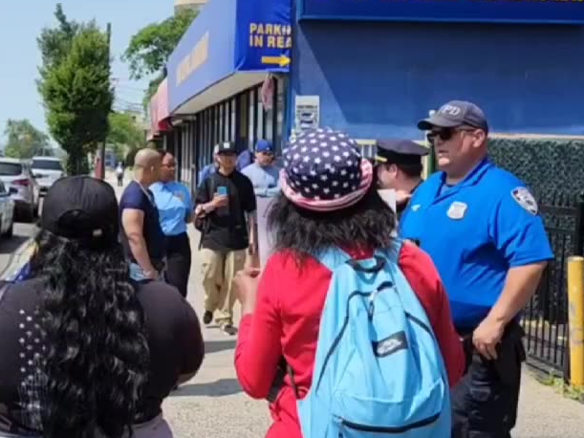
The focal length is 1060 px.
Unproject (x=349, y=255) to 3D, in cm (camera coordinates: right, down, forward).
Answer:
(16, 10, 296)

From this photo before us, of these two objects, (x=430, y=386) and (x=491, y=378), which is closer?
(x=430, y=386)

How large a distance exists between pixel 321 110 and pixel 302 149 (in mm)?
12247

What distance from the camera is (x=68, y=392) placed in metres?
2.71

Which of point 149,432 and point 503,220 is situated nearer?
point 149,432

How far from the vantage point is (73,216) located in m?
2.83

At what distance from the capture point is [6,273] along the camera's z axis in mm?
15289

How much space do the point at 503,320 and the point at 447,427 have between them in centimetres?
131

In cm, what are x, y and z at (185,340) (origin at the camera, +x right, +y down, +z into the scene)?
(-29, 34, 291)

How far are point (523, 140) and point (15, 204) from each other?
15.3 metres

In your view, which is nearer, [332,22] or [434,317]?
[434,317]

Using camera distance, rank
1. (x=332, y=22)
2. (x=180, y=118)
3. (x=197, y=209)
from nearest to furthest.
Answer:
(x=197, y=209) < (x=332, y=22) < (x=180, y=118)

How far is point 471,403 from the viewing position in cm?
434

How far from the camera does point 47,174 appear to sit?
3461 cm

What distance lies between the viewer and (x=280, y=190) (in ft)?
10.6

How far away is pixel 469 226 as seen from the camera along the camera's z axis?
14.2 feet

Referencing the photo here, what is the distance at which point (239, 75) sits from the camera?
1593cm

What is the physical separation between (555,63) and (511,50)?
26.6 inches

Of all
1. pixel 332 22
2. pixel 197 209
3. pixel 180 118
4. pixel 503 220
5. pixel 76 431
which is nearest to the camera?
pixel 76 431

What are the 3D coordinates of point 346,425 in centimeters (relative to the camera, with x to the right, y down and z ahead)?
(14, 53, 274)

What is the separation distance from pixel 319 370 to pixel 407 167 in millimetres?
3555

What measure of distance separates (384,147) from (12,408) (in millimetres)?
3760

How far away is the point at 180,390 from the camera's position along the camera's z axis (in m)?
7.89
